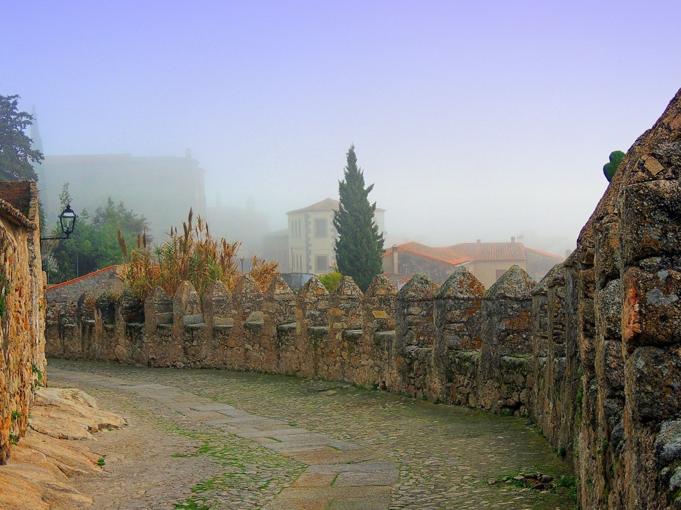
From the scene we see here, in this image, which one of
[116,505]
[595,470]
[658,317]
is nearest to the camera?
[658,317]

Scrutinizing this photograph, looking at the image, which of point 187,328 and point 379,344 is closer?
point 379,344

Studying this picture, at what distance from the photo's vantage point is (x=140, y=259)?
22.1 metres

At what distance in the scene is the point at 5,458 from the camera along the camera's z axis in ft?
19.8

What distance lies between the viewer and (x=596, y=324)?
13.3 ft

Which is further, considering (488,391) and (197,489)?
(488,391)

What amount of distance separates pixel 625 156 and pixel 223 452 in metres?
5.75

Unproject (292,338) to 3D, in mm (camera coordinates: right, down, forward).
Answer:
(-909, 1572, 15687)

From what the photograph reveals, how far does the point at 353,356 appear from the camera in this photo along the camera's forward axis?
45.1 ft

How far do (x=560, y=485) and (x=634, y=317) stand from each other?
3.66 meters

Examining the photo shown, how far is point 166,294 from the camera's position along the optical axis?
64.4ft

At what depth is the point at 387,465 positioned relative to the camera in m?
7.35

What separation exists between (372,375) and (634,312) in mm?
10371

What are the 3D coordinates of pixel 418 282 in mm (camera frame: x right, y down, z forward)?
(1133, 396, 12043)

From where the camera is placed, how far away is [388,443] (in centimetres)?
846

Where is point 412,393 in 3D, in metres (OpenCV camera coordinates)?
(1.02, 1.96, 11.72)

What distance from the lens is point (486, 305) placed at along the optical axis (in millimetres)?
10104

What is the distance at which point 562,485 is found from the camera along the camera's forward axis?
6102mm

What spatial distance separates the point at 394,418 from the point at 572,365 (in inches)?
160

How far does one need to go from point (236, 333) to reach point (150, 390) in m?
3.31

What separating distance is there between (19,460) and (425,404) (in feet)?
19.3

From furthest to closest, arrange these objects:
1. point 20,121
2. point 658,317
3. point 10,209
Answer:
point 20,121, point 10,209, point 658,317

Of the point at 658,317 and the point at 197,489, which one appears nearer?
the point at 658,317
